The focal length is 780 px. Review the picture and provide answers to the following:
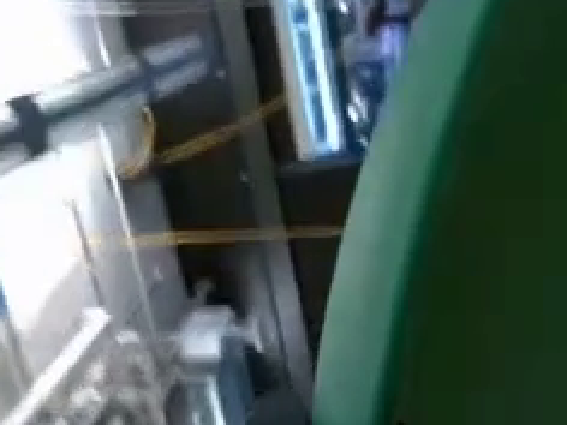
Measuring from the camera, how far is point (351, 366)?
0.272 feet

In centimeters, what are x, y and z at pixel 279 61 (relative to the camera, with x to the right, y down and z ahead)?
(-2.6, -81.8, 436.5)

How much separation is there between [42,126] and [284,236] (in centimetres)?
240.4

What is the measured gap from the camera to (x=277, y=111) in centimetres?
443.7

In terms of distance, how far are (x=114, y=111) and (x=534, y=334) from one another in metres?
2.96

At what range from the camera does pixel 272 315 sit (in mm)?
4767

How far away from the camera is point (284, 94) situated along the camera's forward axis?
440.7 cm

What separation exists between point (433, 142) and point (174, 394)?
4599 millimetres

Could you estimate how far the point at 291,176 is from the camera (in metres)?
4.52

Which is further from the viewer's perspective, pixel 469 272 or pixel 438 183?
pixel 469 272

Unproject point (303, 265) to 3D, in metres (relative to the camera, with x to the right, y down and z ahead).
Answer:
(0.116, 0.319, 4.635)

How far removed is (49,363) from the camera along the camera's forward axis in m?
3.48

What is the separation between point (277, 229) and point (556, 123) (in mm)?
4507

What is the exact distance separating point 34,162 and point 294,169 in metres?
2.28

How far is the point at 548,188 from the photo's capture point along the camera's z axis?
11.7cm

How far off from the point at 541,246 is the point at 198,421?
471.1 cm

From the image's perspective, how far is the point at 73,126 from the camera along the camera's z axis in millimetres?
2594

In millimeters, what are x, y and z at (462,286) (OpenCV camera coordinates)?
(26, 11, 115)

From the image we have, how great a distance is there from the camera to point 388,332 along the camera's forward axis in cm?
7.9
